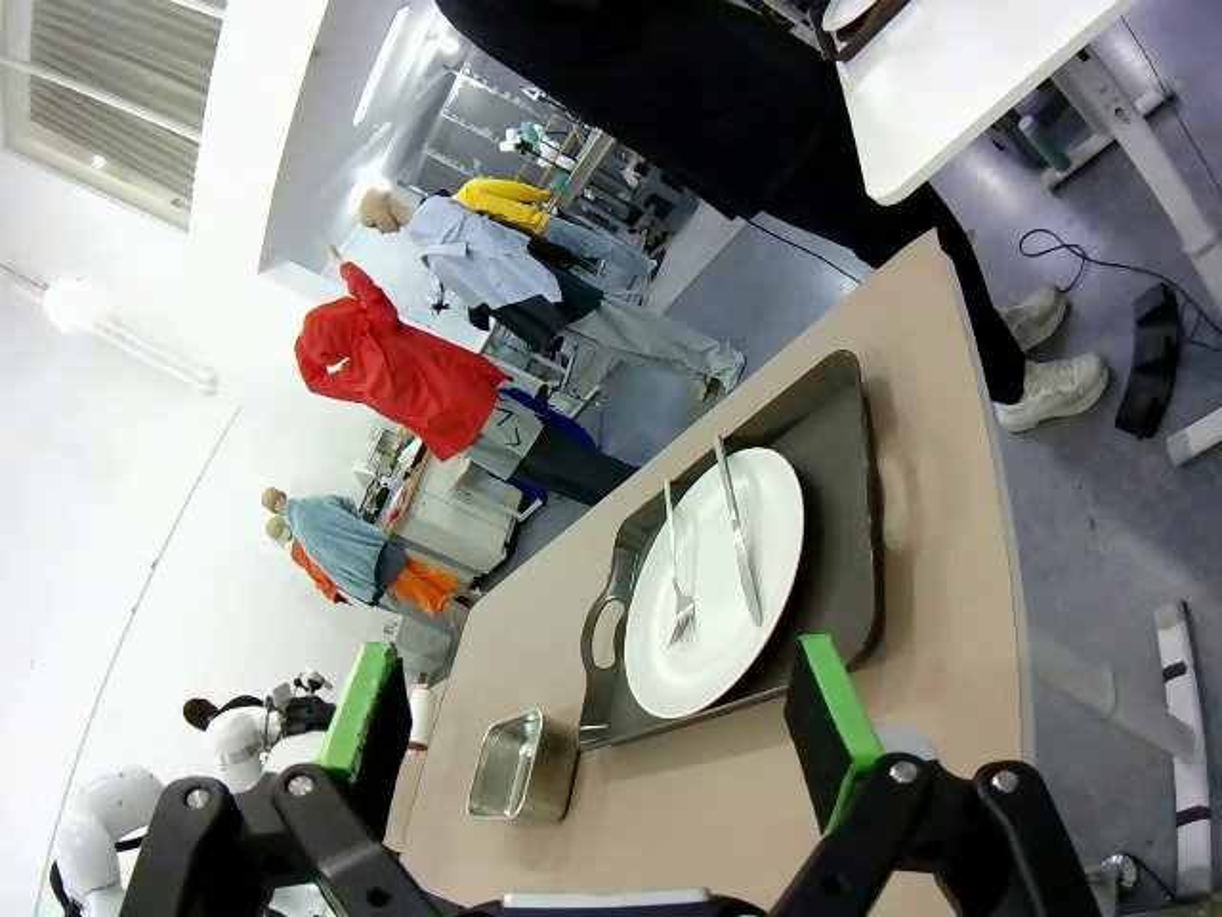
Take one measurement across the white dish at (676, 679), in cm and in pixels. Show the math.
Physical size: about 25.4 cm
Opposite edges: (665, 717), (762, 450)
Apparent size = sqrt((762 - 665)^2 + (717 - 450)^2) = 284 px
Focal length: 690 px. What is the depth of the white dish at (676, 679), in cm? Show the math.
Distance = focal length * physical size / apparent size = 690 * 25.4 / 284 = 61.7 cm
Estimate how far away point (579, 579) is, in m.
0.957
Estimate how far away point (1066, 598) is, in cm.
111.2
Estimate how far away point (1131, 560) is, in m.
1.009
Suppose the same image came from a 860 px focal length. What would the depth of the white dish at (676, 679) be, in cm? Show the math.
Distance = focal length * physical size / apparent size = 860 * 25.4 / 284 = 76.9 cm
